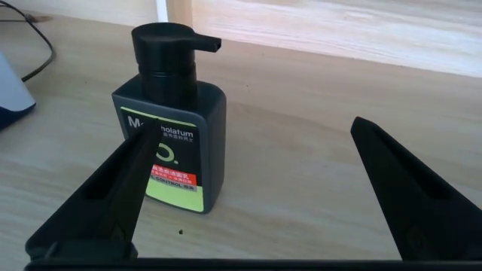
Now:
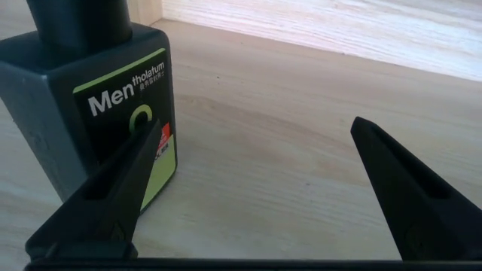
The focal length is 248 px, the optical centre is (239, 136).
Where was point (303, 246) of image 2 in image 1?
[323, 209]
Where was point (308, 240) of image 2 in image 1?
[327, 205]
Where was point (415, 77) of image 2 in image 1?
[418, 76]
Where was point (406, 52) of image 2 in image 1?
[410, 54]
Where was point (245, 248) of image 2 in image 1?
[282, 211]
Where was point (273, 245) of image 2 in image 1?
[301, 208]
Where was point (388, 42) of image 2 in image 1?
[393, 47]
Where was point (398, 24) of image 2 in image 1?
[401, 31]
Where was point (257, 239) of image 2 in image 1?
[289, 204]
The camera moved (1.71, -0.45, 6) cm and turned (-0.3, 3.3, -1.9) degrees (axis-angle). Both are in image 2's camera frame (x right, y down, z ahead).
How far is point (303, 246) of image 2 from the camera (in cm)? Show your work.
In image 1: (323, 209)
Lens distortion: small
Corrected for the turn = (323, 209) rotated by (0.3, -3.3, 1.9) degrees = (305, 209)
Shift in y = 209 - 246 = -37 px
Pixels from centre = 209 - 136 = 73 px
Depth = (focal length × move down - pixels from centre × move ahead) / shift = (248 × (-0.45) - 73 × 6) / (-37) = (-111.6 - 438) / (-37) = -549.6 / (-37) = 14.9 cm
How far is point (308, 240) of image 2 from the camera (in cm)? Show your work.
In image 1: (327, 205)
Lens distortion: small
Corrected for the turn = (327, 205) rotated by (0.3, -3.3, 1.9) degrees = (309, 205)
Shift in y = 205 - 240 = -35 px
Pixels from centre = 205 - 136 = 69 px
Depth = (focal length × move down - pixels from centre × move ahead) / shift = (248 × (-0.45) - 69 × 6) / (-35) = (-111.6 - 414) / (-35) = -525.6 / (-35) = 15.0 cm
